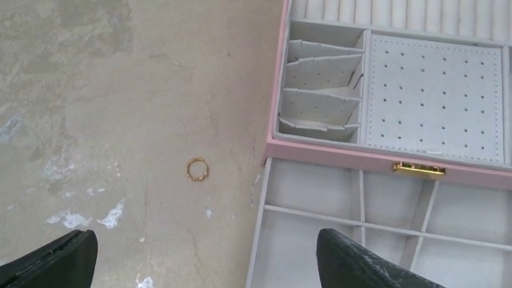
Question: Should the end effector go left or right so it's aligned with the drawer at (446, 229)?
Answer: right

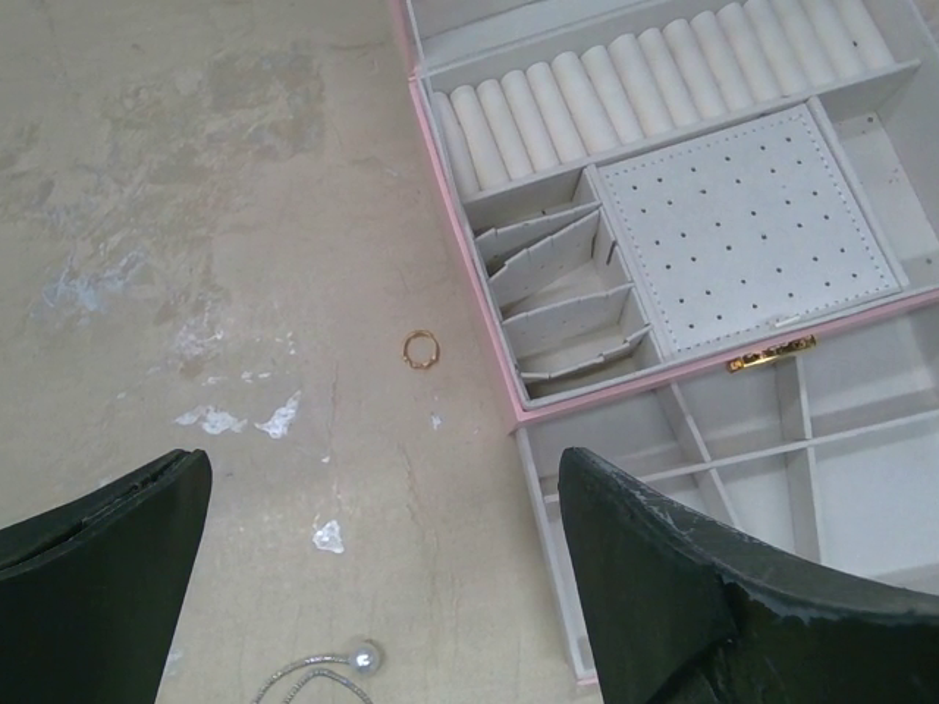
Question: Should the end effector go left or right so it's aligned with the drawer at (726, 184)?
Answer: right

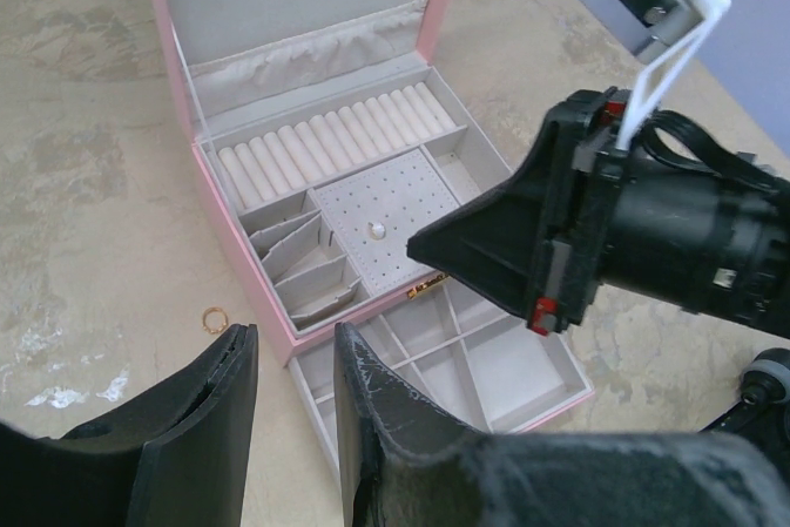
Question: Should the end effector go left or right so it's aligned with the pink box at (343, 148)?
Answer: right

